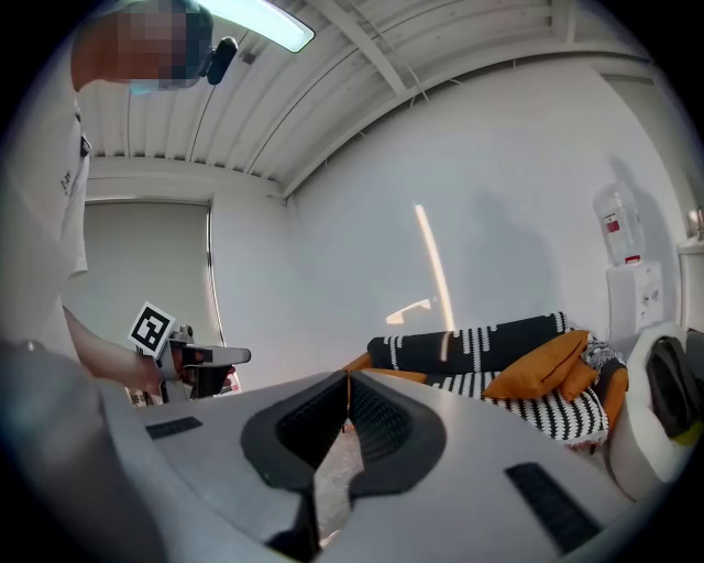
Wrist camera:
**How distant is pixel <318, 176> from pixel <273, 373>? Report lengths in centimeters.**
The direct distance between pixel <273, 373> and pixel <318, 176> works out to 236.0 cm.

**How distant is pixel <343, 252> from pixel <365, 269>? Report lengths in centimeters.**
The direct distance between pixel <365, 269> and pixel <343, 252> works out to 32.1 cm.

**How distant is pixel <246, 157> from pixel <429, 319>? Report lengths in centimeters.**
The direct distance between pixel <429, 319> and pixel <246, 157> works out to 261.1 cm.

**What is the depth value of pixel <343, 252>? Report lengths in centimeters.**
Pixel <343, 252> sits 167.1 cm from the camera.

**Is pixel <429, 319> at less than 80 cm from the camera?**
no

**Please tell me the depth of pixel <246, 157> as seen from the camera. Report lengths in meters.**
Along the camera's viewing axis, pixel <246, 157> is 1.504 m out.

